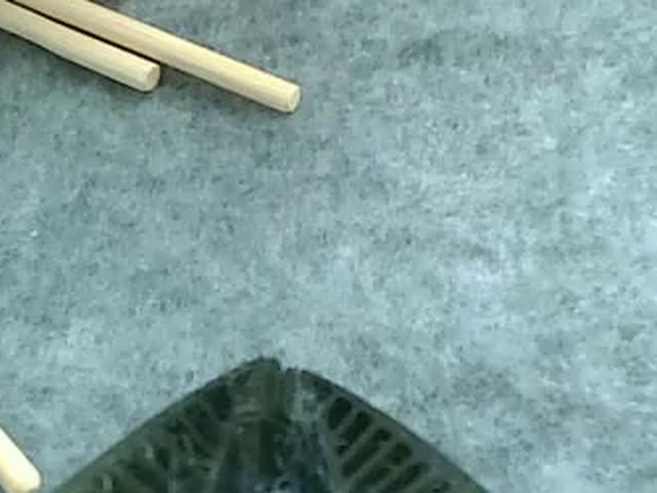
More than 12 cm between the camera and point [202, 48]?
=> yes
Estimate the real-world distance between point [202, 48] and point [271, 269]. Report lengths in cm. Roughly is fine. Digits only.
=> 5
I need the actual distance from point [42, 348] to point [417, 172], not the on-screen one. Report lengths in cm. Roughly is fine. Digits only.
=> 7
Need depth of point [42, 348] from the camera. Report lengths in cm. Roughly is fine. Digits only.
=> 16
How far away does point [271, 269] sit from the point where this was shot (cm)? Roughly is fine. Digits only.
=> 16
